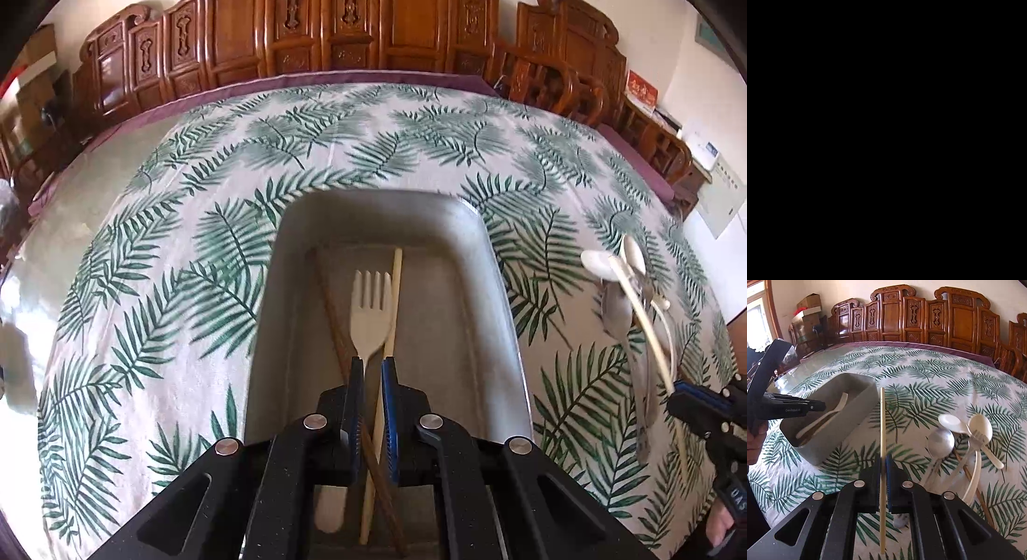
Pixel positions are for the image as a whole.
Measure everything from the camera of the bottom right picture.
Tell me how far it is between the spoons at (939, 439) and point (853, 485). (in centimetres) Roughly 17.1 centimetres
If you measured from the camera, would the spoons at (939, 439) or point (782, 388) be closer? The spoons at (939, 439)
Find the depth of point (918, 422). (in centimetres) Roughly 24.1 centimetres
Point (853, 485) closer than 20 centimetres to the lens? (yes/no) Yes
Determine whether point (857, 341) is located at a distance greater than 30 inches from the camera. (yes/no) Yes
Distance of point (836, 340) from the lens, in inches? Roughly 60.3 inches
